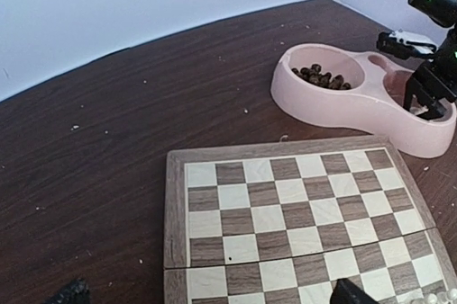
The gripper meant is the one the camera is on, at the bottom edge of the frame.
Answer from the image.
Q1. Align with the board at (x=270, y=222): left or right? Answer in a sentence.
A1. In the photo, the board at (x=270, y=222) is found to the right of the gripper.

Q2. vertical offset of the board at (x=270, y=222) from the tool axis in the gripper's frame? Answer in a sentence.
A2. The up/down move of the end effector in its own frame that lines it up with the board at (x=270, y=222) is 10.0cm down.

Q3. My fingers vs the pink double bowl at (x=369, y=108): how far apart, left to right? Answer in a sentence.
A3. Compared with the fingertips, the pink double bowl at (x=369, y=108) sits off to the side by 21.5cm right.

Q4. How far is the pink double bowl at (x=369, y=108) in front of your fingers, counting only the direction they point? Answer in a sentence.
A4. For the fingertips to be even with the pink double bowl at (x=369, y=108), the arm must advance 29.8cm.

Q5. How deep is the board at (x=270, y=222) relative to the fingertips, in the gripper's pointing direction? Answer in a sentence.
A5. In the pointing direction, the distance still to close between the jaws and the board at (x=270, y=222) is 16.3cm.

